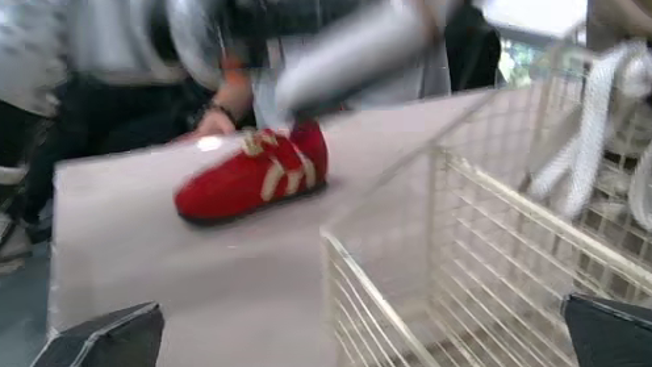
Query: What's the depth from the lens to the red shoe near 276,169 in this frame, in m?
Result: 0.482 m from the camera.
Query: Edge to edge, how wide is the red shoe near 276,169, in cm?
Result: Somewhere near 5.9 cm.
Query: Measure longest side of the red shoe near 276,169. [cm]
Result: Somewhere around 15.3 cm.
